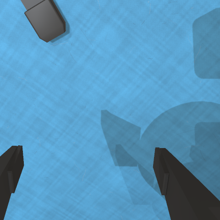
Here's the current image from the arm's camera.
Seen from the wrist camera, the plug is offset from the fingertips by 1.4 inches to the left.
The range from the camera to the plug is 9.6 inches.
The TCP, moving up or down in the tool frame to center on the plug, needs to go 1.9 inches up.
